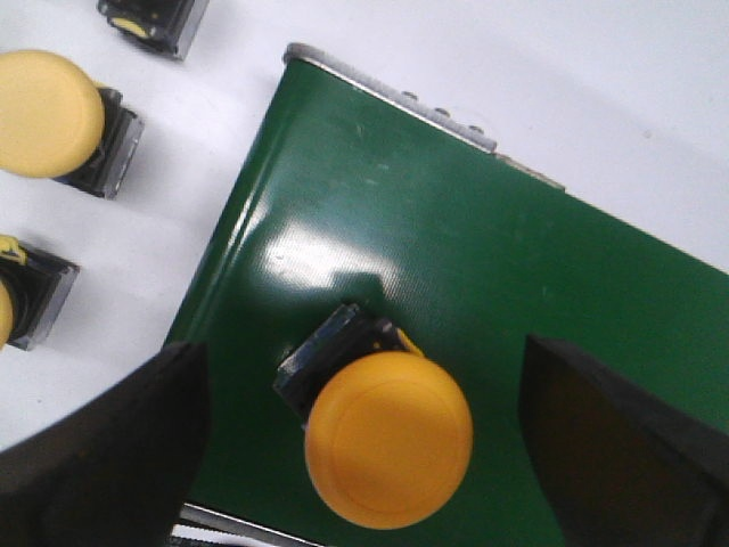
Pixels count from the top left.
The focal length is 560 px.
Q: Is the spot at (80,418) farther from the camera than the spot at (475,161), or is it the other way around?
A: spot at (475,161)
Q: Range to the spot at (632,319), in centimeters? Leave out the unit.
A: 21.7
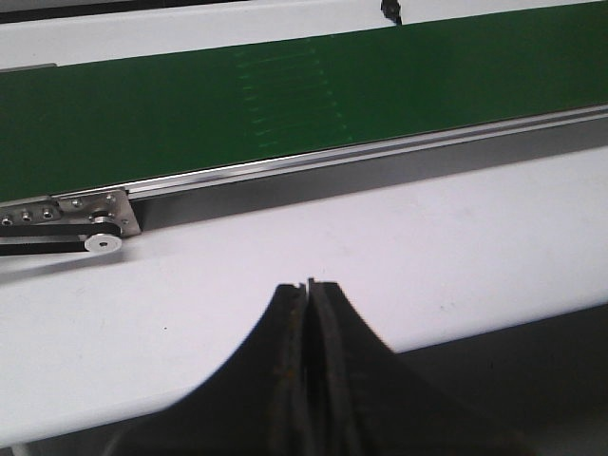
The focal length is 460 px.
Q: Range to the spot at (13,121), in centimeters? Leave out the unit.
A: 39.4
